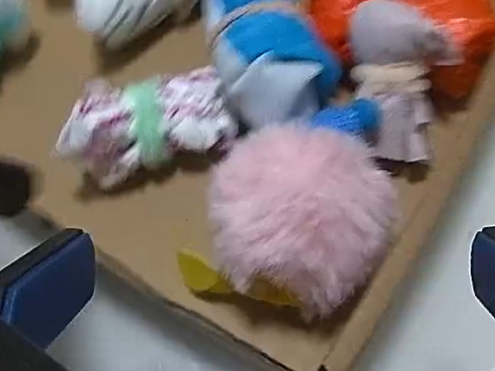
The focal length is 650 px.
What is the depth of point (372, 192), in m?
0.20
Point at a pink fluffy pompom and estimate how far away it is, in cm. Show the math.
Pixel: (302, 212)
Endpoints: (211, 180), (386, 250)
Apparent size = √((386 - 211)² + (250 - 180)²) = 188 px
Actual size ≈ 5.9 cm
Depth = focal length × actual size / apparent size = 650 × 5.9 / 188 = 20.4 cm
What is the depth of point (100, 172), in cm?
22.7
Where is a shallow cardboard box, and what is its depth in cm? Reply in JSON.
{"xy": [29, 95], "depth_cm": 26.2}
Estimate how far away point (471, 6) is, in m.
0.25
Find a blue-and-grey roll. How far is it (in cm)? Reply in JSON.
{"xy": [267, 35], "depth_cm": 22.3}
